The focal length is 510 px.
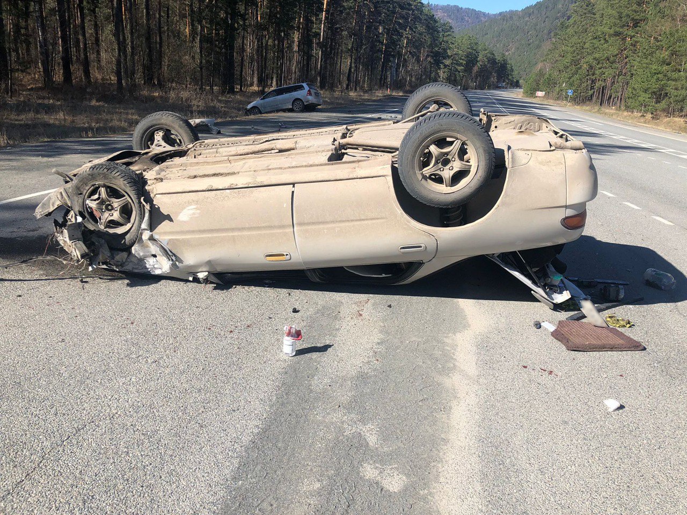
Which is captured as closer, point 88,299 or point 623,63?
point 88,299

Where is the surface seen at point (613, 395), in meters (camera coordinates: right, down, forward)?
(1.84, 0.94, 3.51)

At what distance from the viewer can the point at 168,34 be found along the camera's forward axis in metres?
42.8

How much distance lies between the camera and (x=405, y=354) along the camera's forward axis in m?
3.94

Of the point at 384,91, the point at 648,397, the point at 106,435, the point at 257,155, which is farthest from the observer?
the point at 384,91

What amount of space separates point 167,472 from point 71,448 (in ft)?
1.97

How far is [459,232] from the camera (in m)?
4.32

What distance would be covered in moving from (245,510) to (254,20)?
50.6 meters

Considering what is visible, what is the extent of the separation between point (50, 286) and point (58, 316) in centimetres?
79

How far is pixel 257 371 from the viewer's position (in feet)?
12.0

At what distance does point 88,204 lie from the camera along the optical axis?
4770 mm

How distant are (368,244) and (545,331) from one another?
168 centimetres

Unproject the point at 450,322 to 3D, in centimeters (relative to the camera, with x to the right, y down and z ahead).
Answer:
(94, 57, 450)

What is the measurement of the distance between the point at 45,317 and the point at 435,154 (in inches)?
139

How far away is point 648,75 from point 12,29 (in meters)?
51.3

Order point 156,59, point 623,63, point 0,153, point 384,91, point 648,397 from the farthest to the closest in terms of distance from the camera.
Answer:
point 384,91, point 623,63, point 156,59, point 0,153, point 648,397

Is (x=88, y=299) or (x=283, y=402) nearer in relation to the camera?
(x=283, y=402)

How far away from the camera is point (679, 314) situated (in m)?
4.80

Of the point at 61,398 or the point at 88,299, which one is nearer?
the point at 61,398

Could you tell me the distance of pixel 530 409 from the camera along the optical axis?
3.30 meters

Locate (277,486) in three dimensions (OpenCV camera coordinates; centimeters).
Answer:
(-34, 116, 260)

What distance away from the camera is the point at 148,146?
6613mm

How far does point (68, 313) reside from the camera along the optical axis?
14.6ft
